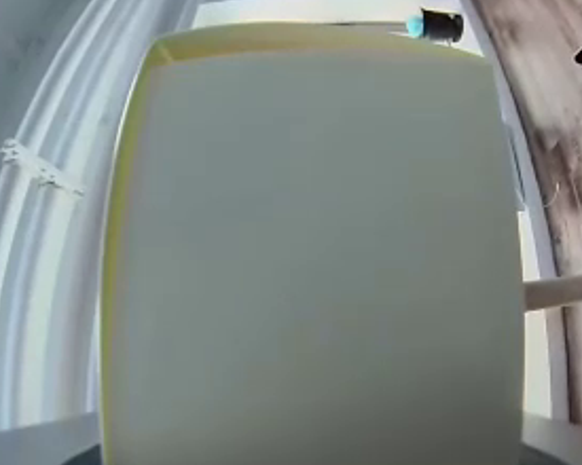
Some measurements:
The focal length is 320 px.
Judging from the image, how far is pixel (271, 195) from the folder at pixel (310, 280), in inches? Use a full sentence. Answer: Pixel (271, 195) and the folder at pixel (310, 280) sit about 0.8 inches from each other.
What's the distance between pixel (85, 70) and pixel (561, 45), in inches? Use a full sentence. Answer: Measured in 3D, the distance from pixel (85, 70) to pixel (561, 45) is 82.4 inches.
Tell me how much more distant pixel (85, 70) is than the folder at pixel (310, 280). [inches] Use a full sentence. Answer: Seen from the camera, pixel (85, 70) lies further off than the folder at pixel (310, 280) by about 49.7 inches.
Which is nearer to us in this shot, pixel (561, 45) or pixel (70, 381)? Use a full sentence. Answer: Between pixel (561, 45) and pixel (70, 381), the one that comes first in depth is pixel (561, 45).
